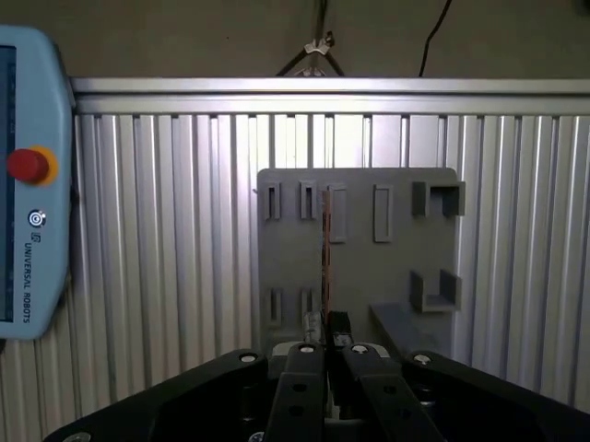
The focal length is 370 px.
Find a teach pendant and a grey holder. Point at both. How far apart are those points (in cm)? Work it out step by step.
Teach pendant: pixel (28, 203), depth ≈ 33.6 cm
Grey holder: pixel (370, 267), depth ≈ 38.2 cm
Difference across the image ≈ 33.4 cm
Depth difference = 38.2 - 33.6 = 4.6 cm
Total distance = √(difference across the image² + depth difference²) = √(33.4² + 4.6²) = 33.7 cm
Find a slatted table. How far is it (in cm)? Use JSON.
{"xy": [167, 231], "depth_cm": 38.1}
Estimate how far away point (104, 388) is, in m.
0.40
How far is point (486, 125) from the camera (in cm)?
37.5
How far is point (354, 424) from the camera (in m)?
0.09
